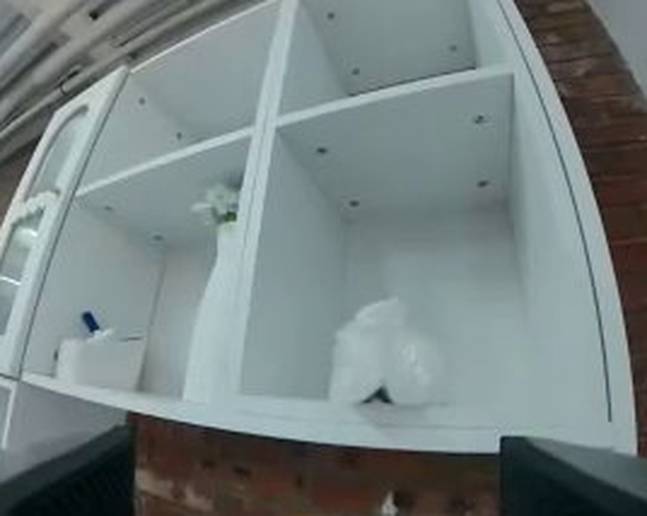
- Tell me the distance from the viewpoint to the spot at (339, 124).
- 385 mm.
- How far back from the lens is the spot at (527, 319)?
- 419 mm.
- Is the camera more than 210 mm away from the spot at (500, 273)? Return a boolean.
- True
- Where along the depth axis is the spot at (525, 39), counting from the camera?
- 309 mm.
- Which of the spot at (551, 413) and the spot at (440, 102) is the camera farther from?
- The spot at (440, 102).
- Need depth of the spot at (457, 251) from the camera.
- 507 mm.
